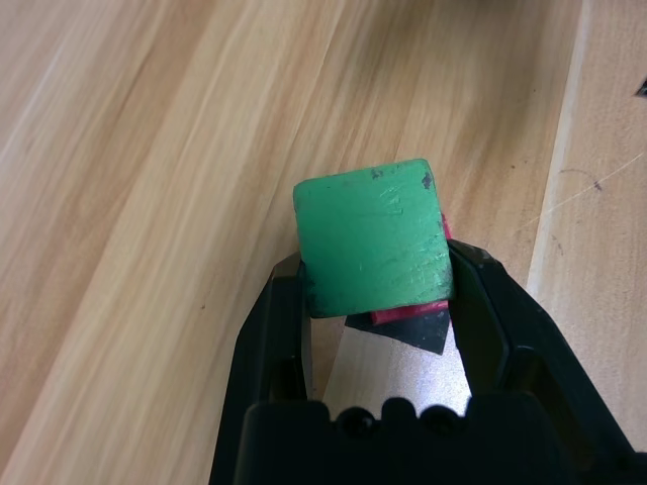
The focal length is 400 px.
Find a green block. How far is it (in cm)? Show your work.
Pixel: (373, 237)
Edge pixels: (300, 251), (443, 227)
Size in pixels = sqrt((443 - 300)**2 + (251 - 227)**2) = 145 px
Physical size ~ 4.2 cm
Depth = focal length * physical size / size in pixels = 400 * 4.2 / 145 = 11.6 cm
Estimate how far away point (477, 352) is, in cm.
9.6
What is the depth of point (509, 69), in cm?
22.4
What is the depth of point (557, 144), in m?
0.212
